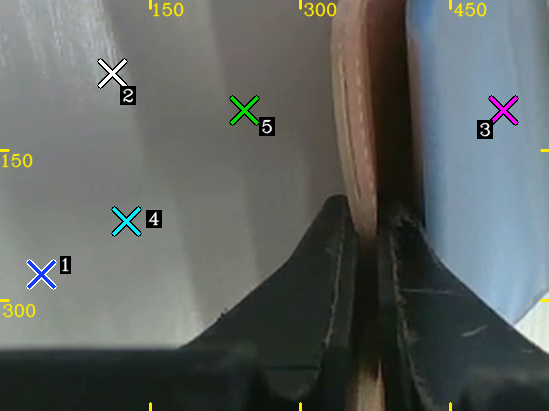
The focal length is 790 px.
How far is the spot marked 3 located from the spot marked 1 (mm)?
around 90mm
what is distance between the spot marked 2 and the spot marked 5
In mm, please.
around 26mm
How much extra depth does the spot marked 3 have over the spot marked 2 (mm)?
around 23mm
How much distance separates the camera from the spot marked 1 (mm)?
around 137mm
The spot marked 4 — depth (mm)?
around 142mm
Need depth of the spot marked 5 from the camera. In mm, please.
around 145mm
